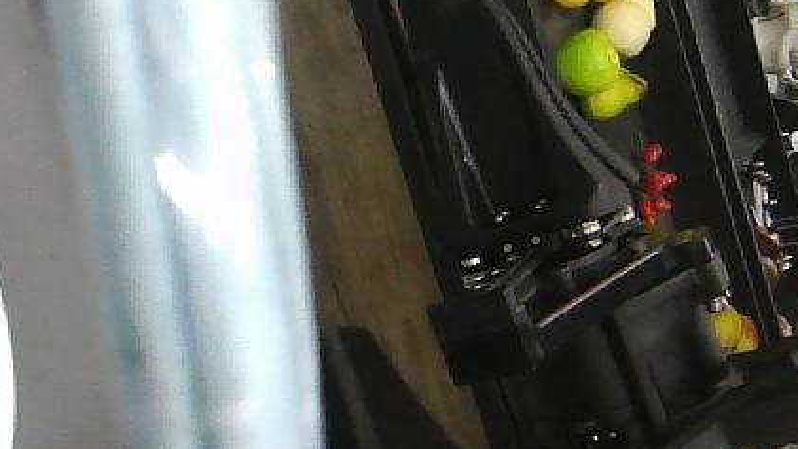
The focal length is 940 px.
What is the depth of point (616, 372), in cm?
25.7
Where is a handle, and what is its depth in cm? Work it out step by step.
Position in the image: (182, 218)
Edge pixels: (87, 211), (298, 183)
Span in the image = √((298 - 87)² + (211 - 183)²) = 213 px
Real span ≈ 1.4 cm
Depth = focal length × real span / span in the image = 940 × 1.4 / 213 = 6.2 cm
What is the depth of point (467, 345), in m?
0.230
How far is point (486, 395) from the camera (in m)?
0.334
